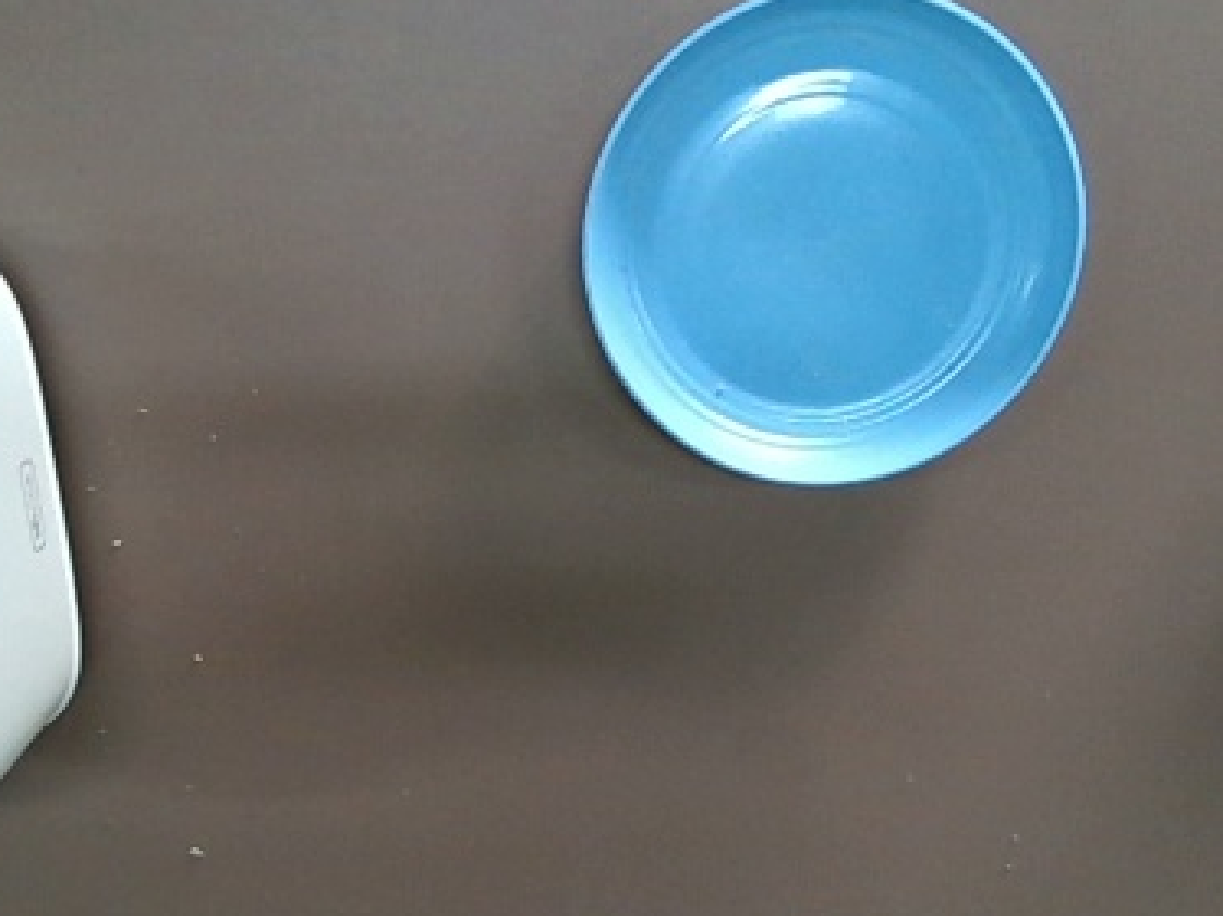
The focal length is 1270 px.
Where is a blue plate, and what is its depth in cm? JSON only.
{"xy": [835, 224], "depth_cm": 51.9}
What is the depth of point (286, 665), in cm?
58.2
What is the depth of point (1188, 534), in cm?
55.7
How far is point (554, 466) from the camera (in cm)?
55.4
